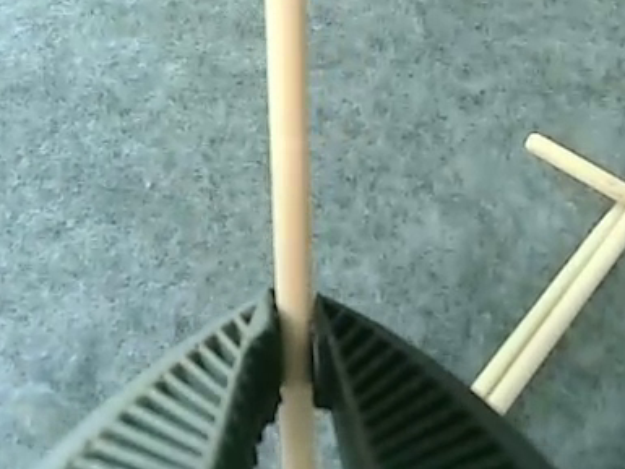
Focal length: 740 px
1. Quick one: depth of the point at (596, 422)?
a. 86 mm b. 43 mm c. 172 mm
c
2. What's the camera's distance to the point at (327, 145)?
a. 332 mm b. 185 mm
b
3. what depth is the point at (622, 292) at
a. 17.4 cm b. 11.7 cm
a
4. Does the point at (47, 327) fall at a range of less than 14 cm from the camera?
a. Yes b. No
b
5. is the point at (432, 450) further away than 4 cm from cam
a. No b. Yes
b
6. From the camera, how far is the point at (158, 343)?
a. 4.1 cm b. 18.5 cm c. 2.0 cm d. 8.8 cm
b
